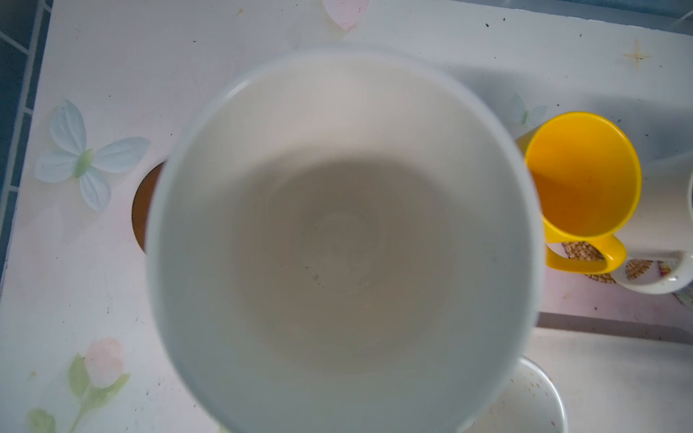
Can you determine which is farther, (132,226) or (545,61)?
(545,61)

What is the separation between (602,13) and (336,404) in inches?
18.96

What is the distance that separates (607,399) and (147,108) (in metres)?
0.564

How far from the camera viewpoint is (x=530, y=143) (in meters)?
0.159

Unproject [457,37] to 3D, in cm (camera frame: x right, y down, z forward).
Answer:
(13.4, -20.4, 27.5)

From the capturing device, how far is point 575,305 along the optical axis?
0.848 feet

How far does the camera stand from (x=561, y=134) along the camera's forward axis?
17.5cm

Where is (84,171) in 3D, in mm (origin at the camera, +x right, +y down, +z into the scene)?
(-265, -58, 252)

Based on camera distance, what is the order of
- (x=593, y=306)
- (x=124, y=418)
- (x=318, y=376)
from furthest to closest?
(x=593, y=306), (x=124, y=418), (x=318, y=376)

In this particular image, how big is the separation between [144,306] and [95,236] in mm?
85

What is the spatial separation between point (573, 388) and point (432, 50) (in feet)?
1.214

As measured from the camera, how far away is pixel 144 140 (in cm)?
25.6

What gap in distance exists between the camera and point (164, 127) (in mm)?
258

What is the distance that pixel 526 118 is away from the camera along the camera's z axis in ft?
0.889

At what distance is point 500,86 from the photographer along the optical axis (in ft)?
0.894

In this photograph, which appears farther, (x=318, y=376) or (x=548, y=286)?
(x=548, y=286)

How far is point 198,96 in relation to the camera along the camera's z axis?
261 millimetres

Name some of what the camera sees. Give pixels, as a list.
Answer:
- plain white mug (338, 243)
